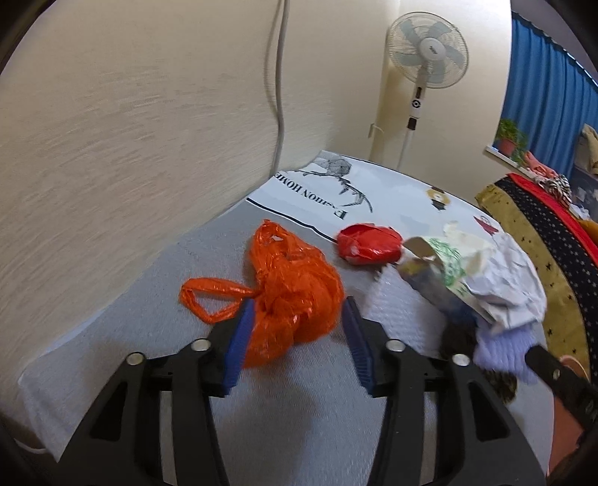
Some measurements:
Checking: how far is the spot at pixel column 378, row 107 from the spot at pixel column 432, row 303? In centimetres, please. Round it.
127 centimetres
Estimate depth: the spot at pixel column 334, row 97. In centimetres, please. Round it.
45 centimetres
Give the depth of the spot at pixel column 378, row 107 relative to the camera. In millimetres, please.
1091 millimetres
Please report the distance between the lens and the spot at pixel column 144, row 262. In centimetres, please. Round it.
18 centimetres
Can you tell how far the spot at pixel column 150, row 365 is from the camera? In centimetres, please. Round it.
6 centimetres
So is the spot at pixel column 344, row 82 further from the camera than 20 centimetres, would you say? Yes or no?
yes
